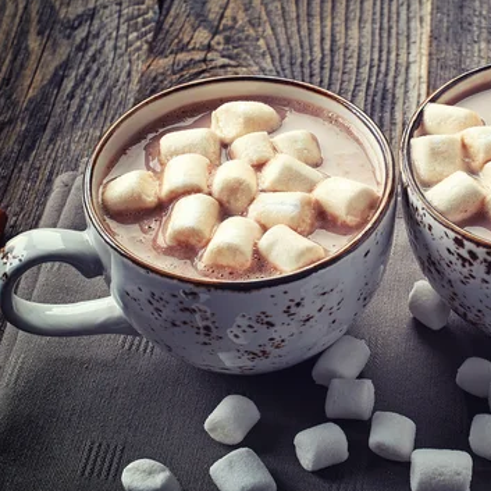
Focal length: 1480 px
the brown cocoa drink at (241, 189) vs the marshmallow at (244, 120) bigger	the brown cocoa drink
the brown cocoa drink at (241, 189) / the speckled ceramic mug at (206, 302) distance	1.8 inches
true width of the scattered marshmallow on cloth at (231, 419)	0.5 inches
